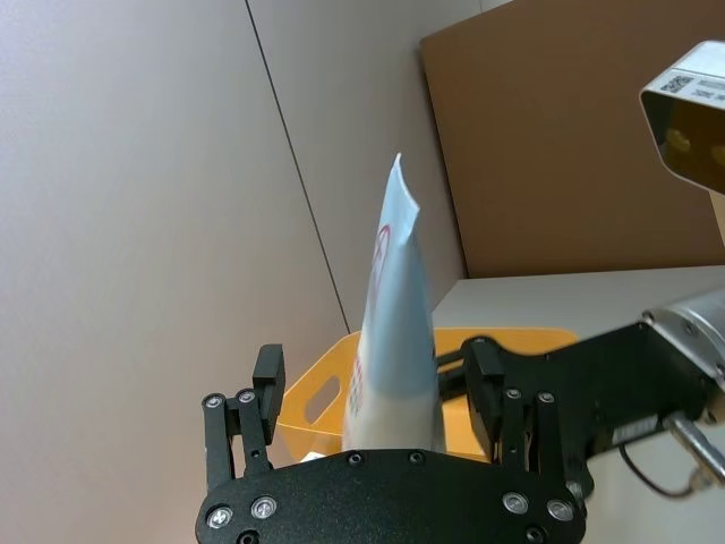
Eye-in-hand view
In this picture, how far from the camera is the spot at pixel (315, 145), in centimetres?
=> About 62 centimetres from the camera.
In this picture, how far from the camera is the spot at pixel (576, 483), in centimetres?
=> About 16 centimetres from the camera.
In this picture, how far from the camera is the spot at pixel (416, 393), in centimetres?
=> About 15 centimetres from the camera.
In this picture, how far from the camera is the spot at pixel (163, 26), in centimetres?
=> About 43 centimetres from the camera.
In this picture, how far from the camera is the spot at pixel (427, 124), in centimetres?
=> About 91 centimetres from the camera.
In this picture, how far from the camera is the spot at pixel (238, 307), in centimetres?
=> About 50 centimetres from the camera.
